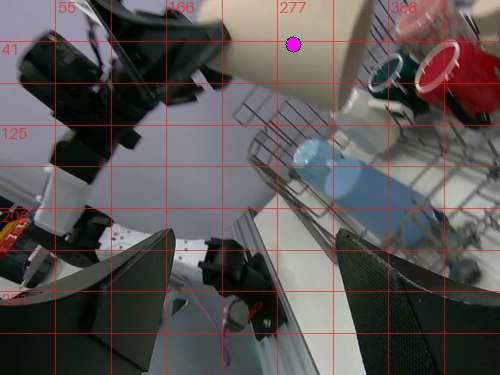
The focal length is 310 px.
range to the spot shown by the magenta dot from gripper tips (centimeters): 13.8
